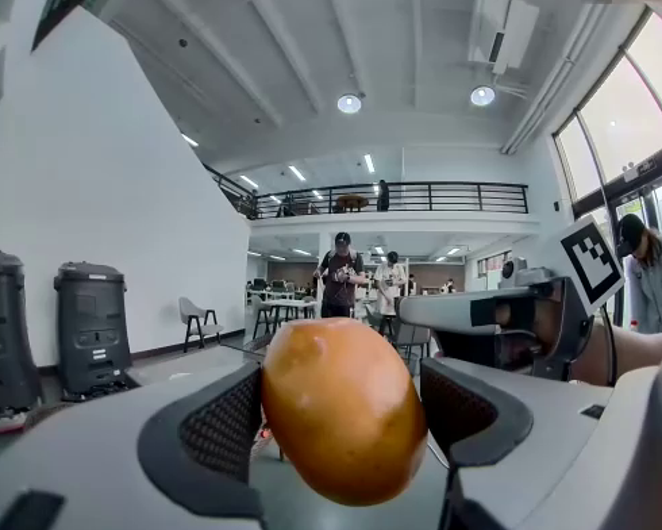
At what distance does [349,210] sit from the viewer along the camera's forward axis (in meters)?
5.89

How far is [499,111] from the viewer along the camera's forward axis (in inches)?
147.75

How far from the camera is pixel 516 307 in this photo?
124 millimetres

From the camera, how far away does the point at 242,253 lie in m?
3.69

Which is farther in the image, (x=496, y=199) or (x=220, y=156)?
(x=220, y=156)

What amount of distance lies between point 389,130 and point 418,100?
113.2 centimetres

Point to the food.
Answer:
(343,406)

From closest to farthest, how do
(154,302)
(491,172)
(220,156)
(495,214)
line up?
(154,302) < (495,214) < (491,172) < (220,156)

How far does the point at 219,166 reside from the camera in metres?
6.89

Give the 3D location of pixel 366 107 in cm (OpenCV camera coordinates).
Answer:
(98.4, -451.5, 494.3)

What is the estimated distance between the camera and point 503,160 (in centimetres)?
425.1

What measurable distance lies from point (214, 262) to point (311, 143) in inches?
188.23

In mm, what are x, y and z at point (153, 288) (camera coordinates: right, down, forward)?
(-2157, 283, 2043)

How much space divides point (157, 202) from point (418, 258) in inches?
327.11

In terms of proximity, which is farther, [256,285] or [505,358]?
[256,285]

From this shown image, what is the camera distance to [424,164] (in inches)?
203.60

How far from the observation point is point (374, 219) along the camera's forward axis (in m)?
4.89
